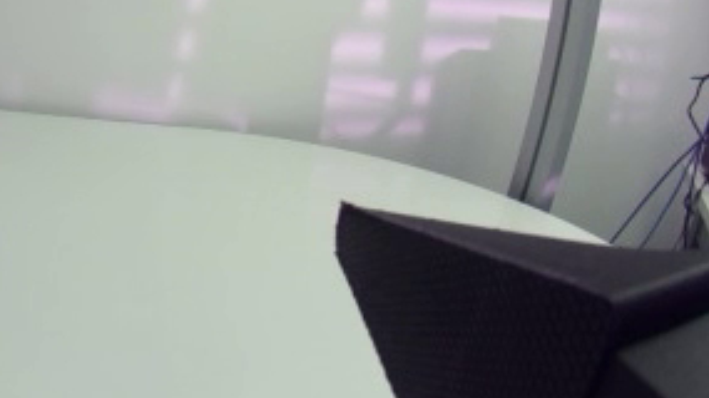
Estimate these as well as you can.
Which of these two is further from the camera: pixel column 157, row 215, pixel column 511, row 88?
pixel column 511, row 88
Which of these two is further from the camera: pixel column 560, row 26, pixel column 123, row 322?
pixel column 560, row 26
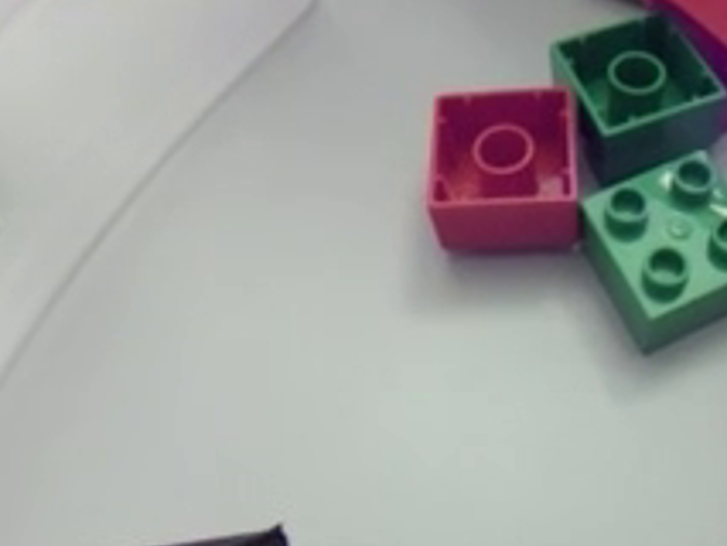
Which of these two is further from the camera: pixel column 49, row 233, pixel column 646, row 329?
pixel column 49, row 233
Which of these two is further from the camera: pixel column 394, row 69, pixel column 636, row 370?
pixel column 394, row 69
